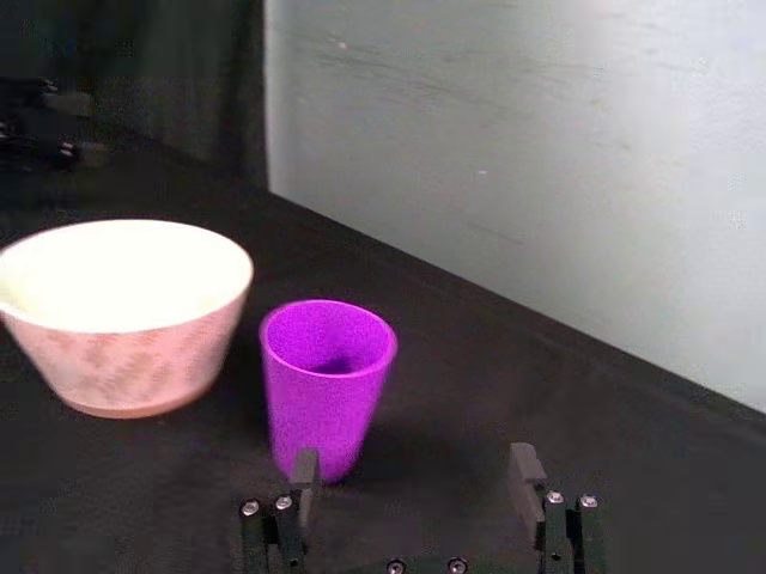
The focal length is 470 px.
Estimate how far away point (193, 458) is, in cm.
25.6
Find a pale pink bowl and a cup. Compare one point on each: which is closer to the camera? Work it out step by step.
Pale pink bowl: at (121, 307), depth ≈ 32.2 cm
Cup: at (328, 352), depth ≈ 26.9 cm
Comparison: 26.9 < 32.2
Answer: cup
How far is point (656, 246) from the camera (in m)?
0.641
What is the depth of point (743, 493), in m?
0.296
